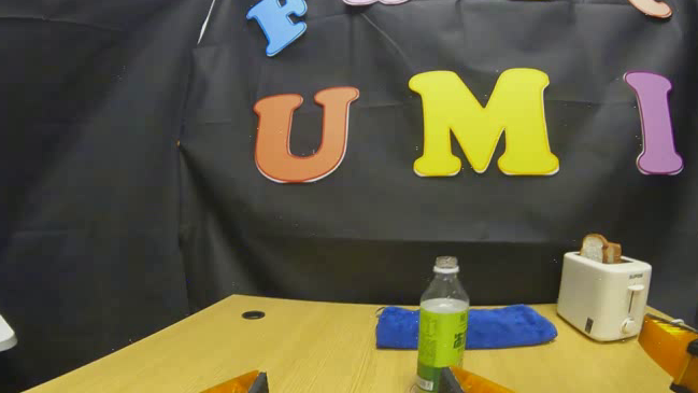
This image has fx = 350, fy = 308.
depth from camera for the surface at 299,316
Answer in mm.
roughly 688 mm

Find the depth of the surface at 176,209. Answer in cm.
roughly 93 cm

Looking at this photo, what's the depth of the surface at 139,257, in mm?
roughly 799 mm

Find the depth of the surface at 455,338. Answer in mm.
roughly 345 mm

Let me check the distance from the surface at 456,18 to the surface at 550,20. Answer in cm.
roughly 26 cm

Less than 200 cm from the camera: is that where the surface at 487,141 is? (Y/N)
Y

